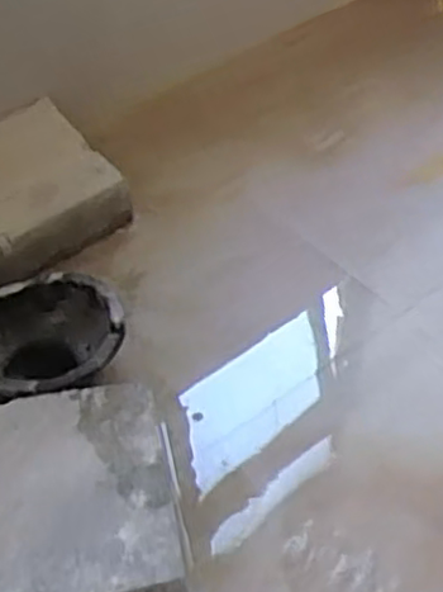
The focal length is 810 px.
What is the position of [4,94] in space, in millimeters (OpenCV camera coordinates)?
(-493, -456, 1797)

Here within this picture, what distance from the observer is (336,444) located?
1.056 metres

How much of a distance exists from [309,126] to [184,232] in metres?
0.349

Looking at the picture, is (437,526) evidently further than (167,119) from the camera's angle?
No

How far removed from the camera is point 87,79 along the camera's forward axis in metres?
1.863

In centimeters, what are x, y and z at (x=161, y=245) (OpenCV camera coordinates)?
(-10.1, -8.5, 135.5)

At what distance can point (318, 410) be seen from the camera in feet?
3.565

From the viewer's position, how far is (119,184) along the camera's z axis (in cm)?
132.9

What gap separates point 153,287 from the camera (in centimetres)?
126.5

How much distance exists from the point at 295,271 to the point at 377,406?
28.6 centimetres

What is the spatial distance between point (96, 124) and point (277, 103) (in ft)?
1.184

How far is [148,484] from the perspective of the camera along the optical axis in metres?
0.928

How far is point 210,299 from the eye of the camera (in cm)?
126.2

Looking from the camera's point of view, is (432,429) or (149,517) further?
(432,429)

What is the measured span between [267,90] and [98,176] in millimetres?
468

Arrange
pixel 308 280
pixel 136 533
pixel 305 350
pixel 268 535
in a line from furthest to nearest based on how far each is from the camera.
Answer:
pixel 308 280 > pixel 305 350 > pixel 268 535 > pixel 136 533

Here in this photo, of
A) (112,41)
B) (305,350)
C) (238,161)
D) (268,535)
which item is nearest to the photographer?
(268,535)

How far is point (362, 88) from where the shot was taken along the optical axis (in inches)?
63.76

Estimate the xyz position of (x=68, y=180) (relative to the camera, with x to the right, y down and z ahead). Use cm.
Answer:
(-24.9, -18.7, 130.7)

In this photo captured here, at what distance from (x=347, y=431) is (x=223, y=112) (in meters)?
0.741

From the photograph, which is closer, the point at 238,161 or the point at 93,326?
the point at 93,326

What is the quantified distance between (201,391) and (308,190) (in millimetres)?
467

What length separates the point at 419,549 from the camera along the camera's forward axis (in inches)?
38.29
